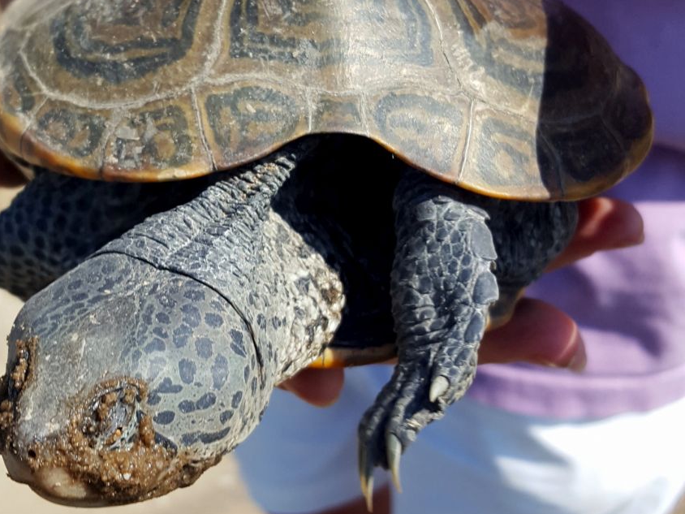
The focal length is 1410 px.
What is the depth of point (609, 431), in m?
0.364
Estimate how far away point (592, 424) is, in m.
0.363
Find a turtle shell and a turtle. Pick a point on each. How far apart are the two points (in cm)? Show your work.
Turtle shell: pixel (308, 41), depth ~ 27.7 cm
Turtle: pixel (275, 165), depth ~ 28.6 cm
Gap in the image plane ~ 2.5 cm
Depth gap = 28.6 - 27.7 = 0.9 cm
Distance = sqrt(gap in the image plane**2 + depth gap**2) = sqrt(2.5**2 + 0.9**2) = 2.7 cm
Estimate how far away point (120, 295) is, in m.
0.261
